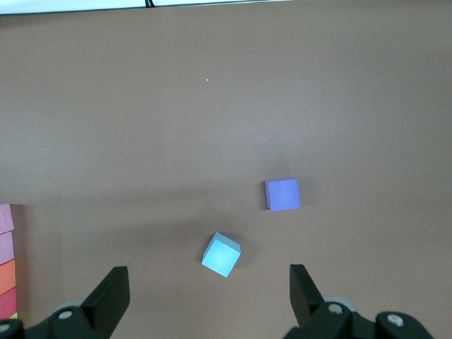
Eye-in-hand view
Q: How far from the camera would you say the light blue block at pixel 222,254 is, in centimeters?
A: 55.7 centimeters
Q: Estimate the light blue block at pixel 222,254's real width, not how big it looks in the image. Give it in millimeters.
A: 65 millimeters
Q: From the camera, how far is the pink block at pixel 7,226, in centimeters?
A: 60.1 centimeters
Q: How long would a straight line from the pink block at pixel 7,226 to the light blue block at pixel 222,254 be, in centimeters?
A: 48.2 centimeters
